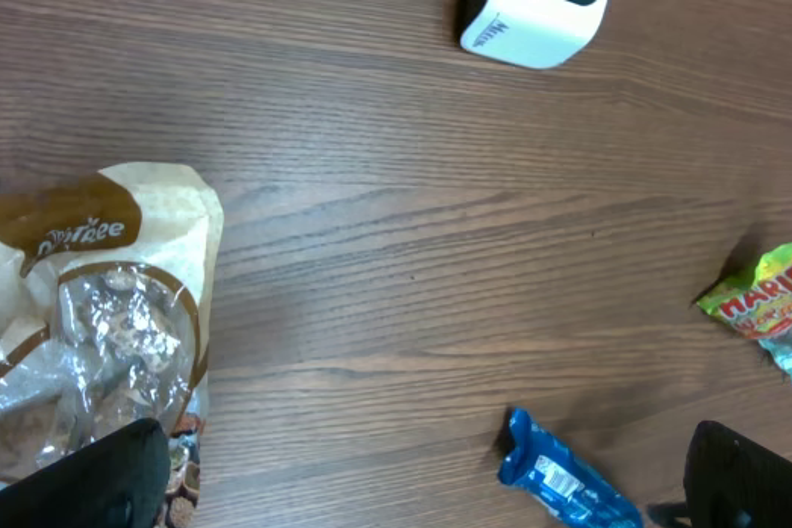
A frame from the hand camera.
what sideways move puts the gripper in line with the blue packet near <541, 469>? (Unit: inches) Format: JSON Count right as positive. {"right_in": 3.7}
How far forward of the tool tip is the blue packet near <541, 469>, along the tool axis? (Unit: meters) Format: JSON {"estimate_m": 0.199}
